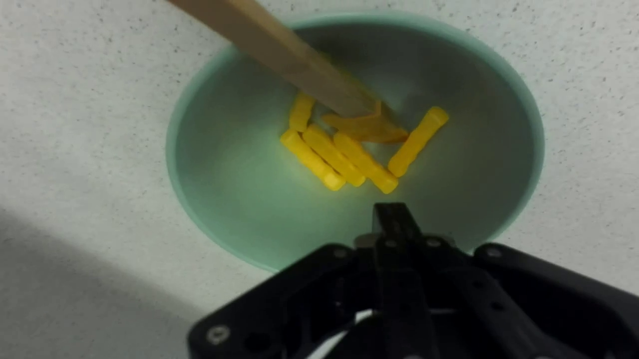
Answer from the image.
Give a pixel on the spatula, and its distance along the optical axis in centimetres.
(294, 60), 12 centimetres
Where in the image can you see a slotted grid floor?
No slotted grid floor in view
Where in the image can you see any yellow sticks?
(312, 159)
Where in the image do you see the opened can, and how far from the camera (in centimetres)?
No opened can in this image
